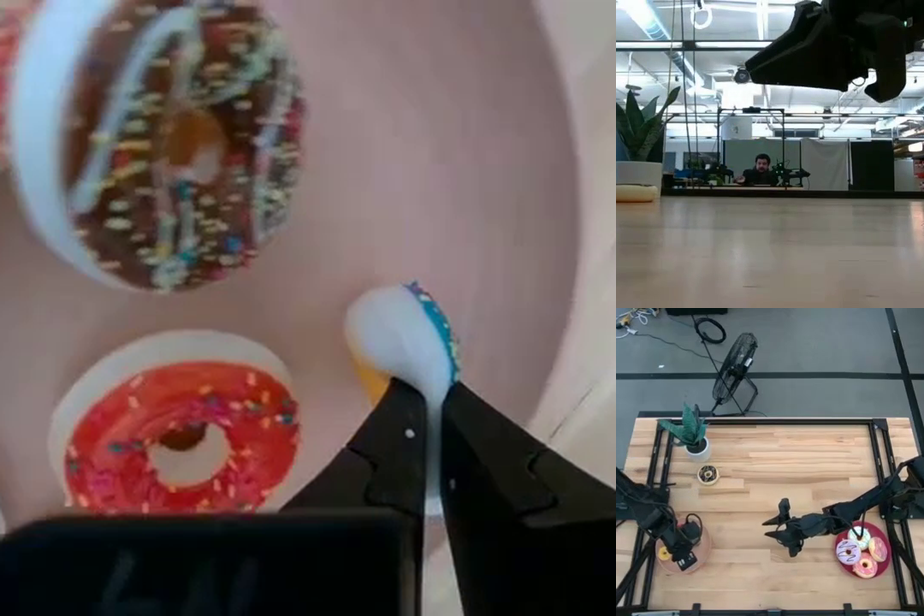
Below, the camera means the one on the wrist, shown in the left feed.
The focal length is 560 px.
shallower of the pink plate at 426,154 and the small blue-iced donut at 410,330: the small blue-iced donut
front-most of the surface at 33,161, the surface at 346,28: the surface at 33,161
the surface at 175,329 or the surface at 272,122 in front: the surface at 272,122
the pink plate at 426,154 / the small blue-iced donut at 410,330 distance: 4 centimeters
the surface at 471,55 camera range: 12 centimeters
